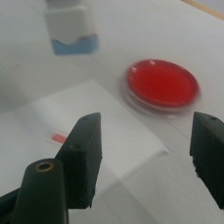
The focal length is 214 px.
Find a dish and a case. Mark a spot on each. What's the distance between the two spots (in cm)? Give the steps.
Dish: at (160, 84), depth: about 21.6 cm
Case: at (69, 26), depth: about 11.5 cm
Gap in the image plane: about 6.7 cm
Depth gap = 21.6 - 11.5 = 10.1 cm
Total distance = sqrt(gap in the image plane^2 + depth gap^2) = sqrt(6.7^2 + 10.1^2) = 12.1 cm
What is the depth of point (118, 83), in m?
0.227
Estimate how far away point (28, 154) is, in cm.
15.6
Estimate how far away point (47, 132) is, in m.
0.171
